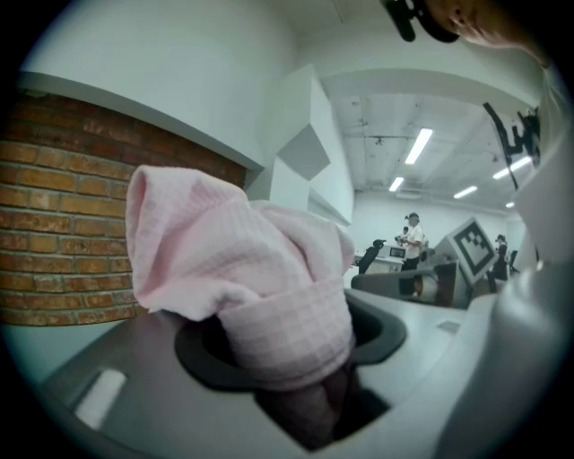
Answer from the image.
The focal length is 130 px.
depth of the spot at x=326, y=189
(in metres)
Depth: 1.441m.

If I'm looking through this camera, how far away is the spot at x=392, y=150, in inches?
I'd say 89.7in.

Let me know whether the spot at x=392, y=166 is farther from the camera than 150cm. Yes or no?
yes

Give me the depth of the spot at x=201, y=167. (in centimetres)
Roughly 47.8cm.

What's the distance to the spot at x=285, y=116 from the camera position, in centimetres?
Approximately 57.4cm.

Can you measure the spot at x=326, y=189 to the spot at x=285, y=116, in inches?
roughly 38.9in

